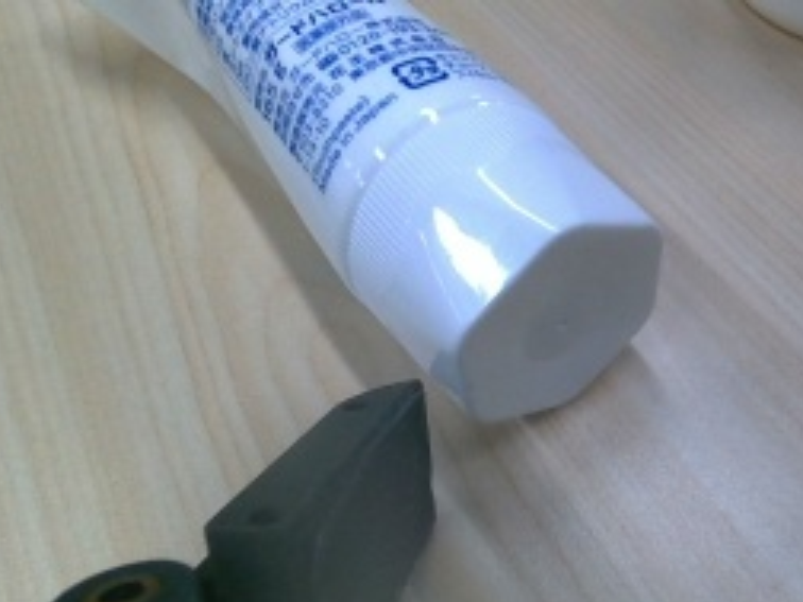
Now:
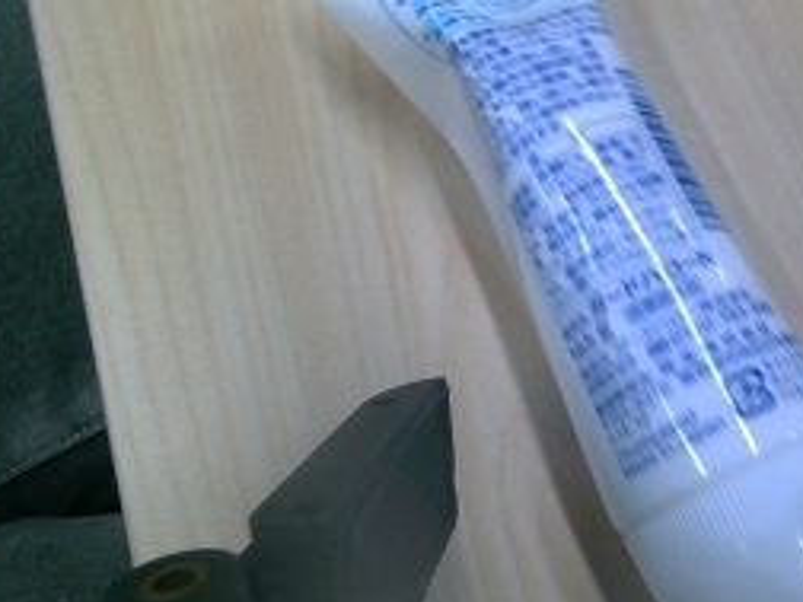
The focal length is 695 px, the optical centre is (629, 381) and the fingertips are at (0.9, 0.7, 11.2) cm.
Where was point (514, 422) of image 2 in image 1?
[278, 286]
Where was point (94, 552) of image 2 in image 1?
out of view
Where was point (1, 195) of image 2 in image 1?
out of view
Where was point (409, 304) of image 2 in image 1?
[163, 218]
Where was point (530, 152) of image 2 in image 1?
out of view
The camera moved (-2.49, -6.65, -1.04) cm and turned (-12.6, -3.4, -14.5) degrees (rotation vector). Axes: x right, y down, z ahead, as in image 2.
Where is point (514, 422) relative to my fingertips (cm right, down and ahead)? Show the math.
In image 1: (278, 286)
Lens distortion: small
Without the rotation = (278, 286) rotated by (12.6, 3.4, 14.5) degrees = (361, 43)
Disparity in y = 43 - 422 = -379 px
Pixels from centre = 43 - 381 = -338 px
Depth = (focal length · move down - pixels from centre · move ahead) / disparity = (695 · (-6.65) - (-338) · (-1.04)) / (-379) = (-4621.75 - 351.52) / (-379) = -4973.27 / (-379) = 13.1 cm
Right of the camera = (x - centre x) · depth / focal length = (514 - 629) · 13.1 / 695 = -2.2 cm
Down from the camera = (y - centre y) · depth / focal length = (422 - 381) · 13.1 / 695 = 0.8 cm
From the fingertips = (right, down, depth) - fingertips = (-2.2, 0.8, 13.1) - (0.9, 0.7, 11.2) = (-3.1, 0.1, 1.9) cm
If I closed now, would that point be between the fingertips? no
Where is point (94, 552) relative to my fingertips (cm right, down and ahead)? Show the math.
In image 1: out of view, so can't triangulate
Estimated depth ≈ 21.7 cm
Right of the camera ≈ -16.9 cm
Down from the camera ≈ 5.4 cm
From the fingertips = (right, down, depth) - fingertips = (-16.9, 5.4, 21.7) - (0.9, 0.7, 11.2) = (-17.8, 4.7, 10.5) cm
If I closed now, would that point be between the fingertips? no
